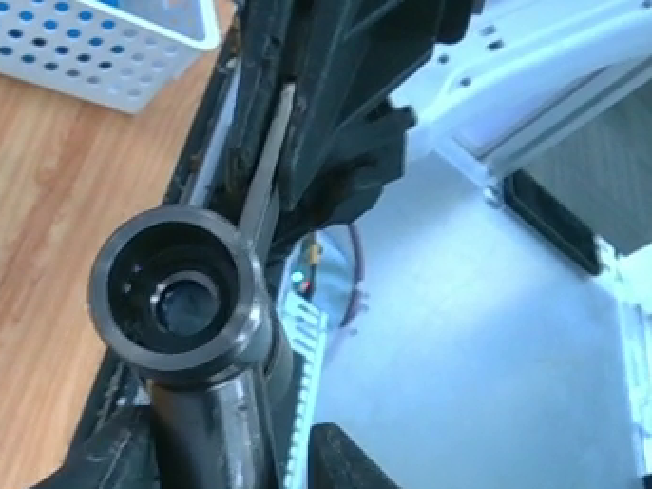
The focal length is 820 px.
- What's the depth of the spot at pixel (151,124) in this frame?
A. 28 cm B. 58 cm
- B
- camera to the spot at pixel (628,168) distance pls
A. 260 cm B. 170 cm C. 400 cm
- C
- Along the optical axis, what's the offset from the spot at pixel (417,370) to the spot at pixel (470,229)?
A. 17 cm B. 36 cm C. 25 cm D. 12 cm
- A
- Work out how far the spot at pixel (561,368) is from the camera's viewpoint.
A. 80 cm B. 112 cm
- A
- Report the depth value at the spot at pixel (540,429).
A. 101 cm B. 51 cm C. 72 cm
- C
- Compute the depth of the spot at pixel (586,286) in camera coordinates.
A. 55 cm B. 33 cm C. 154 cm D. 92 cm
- D
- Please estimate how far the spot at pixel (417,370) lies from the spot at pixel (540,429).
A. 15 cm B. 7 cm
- A
